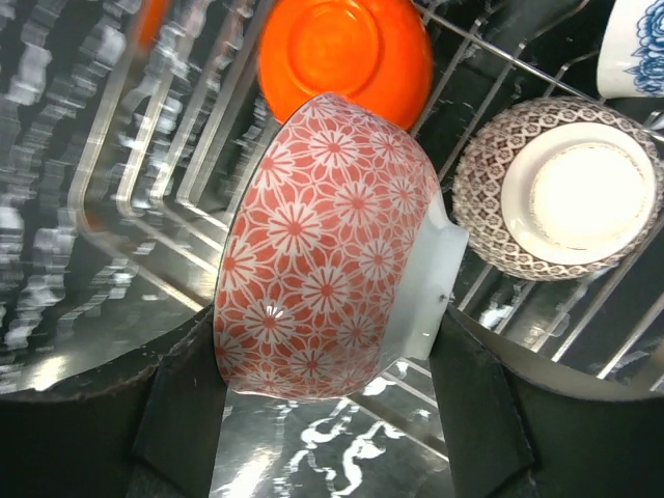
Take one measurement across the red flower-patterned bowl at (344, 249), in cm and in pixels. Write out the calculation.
Physical size ≈ 6.7 cm
Edges: (232, 224), (446, 300)
Size in pixels = √((446 − 232)² + (300 − 224)²) = 227 px
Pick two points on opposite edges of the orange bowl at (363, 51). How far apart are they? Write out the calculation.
Physical size ≈ 10.4 cm
Edges: (258, 64), (432, 64)
Size in pixels = 432 − 258 = 174 px
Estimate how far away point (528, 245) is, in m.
0.223
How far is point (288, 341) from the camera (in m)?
0.100
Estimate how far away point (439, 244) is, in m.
0.126
